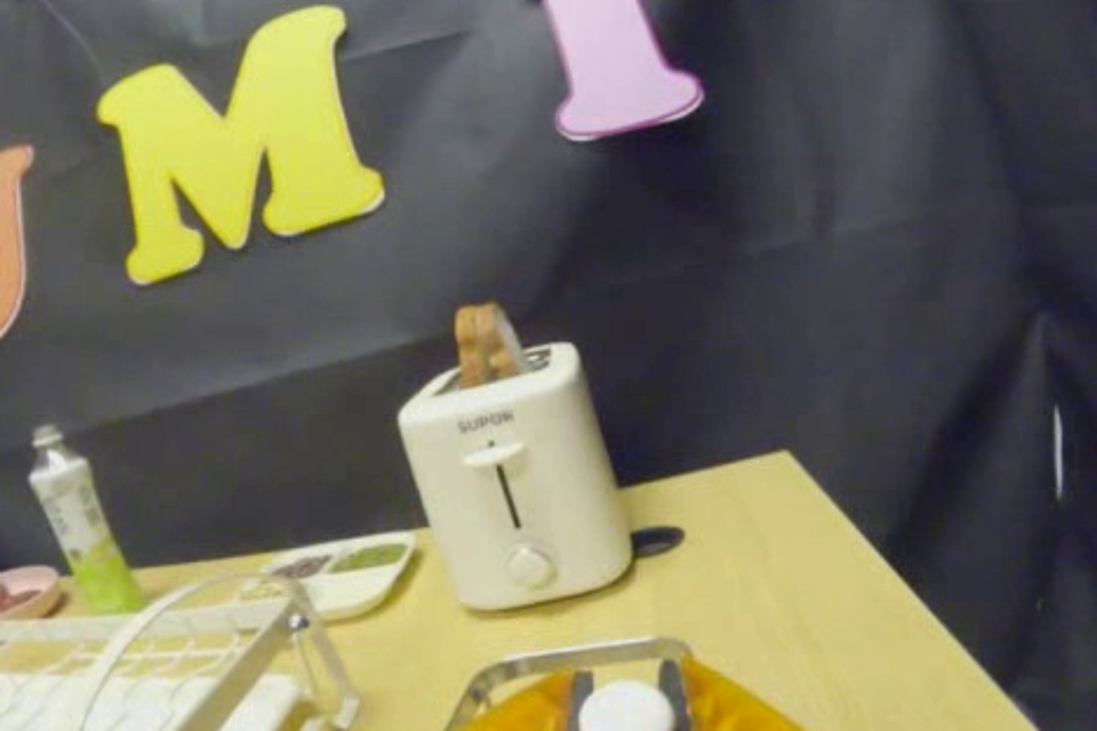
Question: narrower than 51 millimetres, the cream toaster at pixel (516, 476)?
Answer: No.

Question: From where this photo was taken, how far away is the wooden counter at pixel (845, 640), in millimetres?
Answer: About 332 millimetres.

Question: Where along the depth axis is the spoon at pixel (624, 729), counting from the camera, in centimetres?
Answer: About 10.7 centimetres.

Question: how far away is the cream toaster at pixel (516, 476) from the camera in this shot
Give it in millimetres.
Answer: About 447 millimetres.

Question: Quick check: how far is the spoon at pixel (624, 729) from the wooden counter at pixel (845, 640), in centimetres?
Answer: About 26.1 centimetres.

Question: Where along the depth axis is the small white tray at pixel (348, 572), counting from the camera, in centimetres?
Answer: About 56.2 centimetres.

